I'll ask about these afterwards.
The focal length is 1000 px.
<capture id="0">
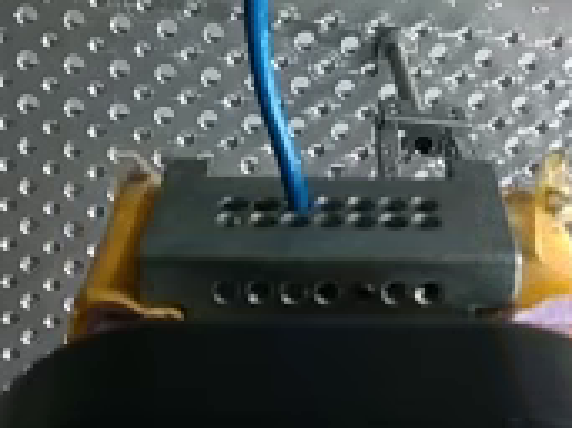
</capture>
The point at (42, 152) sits nineteen inches from the camera.
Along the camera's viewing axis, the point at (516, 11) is eighteen inches out.
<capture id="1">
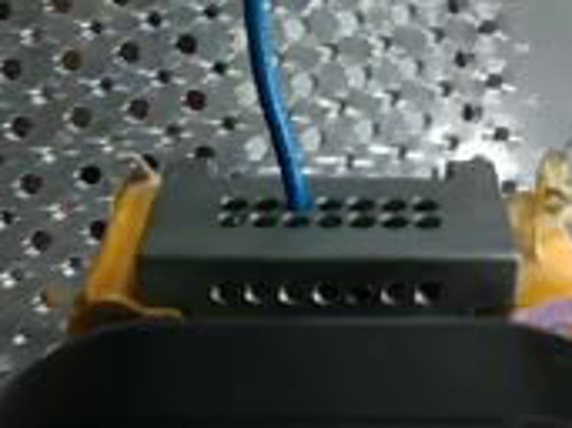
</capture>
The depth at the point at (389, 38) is fifteen inches.
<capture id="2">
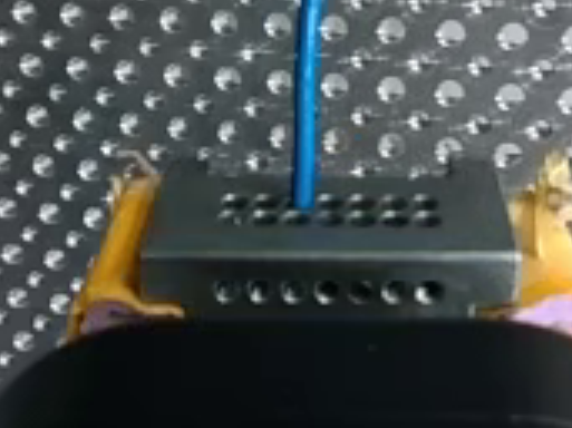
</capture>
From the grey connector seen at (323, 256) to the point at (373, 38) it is nine inches.
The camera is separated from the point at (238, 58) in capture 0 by eighteen inches.
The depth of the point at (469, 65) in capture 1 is fifteen inches.
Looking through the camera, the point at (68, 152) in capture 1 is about fourteen inches away.
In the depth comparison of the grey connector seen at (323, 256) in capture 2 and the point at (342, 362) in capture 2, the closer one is the point at (342, 362) in capture 2.
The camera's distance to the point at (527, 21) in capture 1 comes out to fifteen inches.
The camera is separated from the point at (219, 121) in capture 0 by eighteen inches.
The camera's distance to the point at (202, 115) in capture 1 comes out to fourteen inches.
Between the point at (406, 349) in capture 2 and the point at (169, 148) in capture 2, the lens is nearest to the point at (406, 349) in capture 2.
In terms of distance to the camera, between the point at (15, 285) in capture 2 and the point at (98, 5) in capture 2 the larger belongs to the point at (15, 285) in capture 2.
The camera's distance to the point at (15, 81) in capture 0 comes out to eighteen inches.
